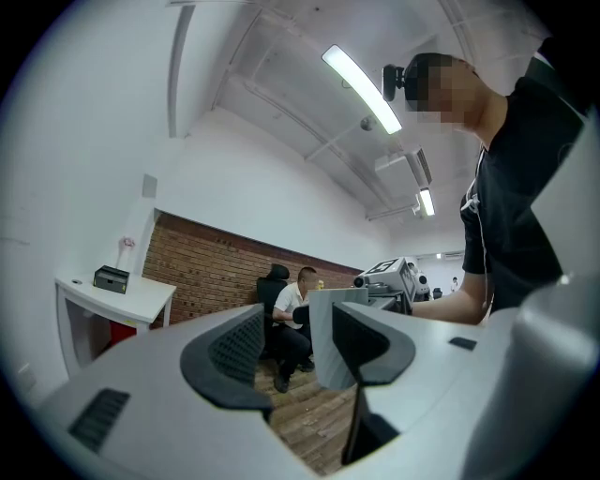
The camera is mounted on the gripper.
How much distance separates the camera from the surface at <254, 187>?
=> 1.61 m or so.
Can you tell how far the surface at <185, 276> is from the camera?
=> That's 1.16 m.
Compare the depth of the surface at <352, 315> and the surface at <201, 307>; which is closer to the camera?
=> The surface at <352, 315>, it seems.
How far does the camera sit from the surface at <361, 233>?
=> Depth: 3.05 m.
